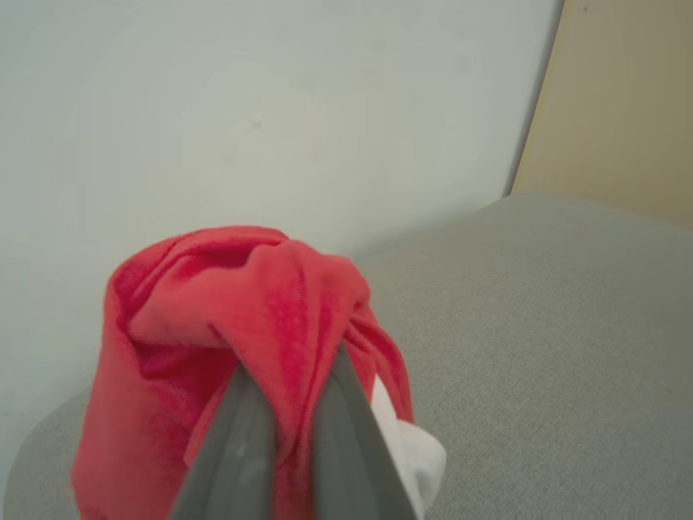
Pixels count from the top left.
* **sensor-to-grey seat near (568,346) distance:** 0.412 m.
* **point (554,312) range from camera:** 0.462 m.
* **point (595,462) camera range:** 0.301 m.
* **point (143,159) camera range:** 0.401 m.
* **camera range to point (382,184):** 0.721 m.
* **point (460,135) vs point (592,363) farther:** Point (460,135).
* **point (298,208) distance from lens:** 0.611 m.
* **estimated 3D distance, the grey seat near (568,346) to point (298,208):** 0.424 m.
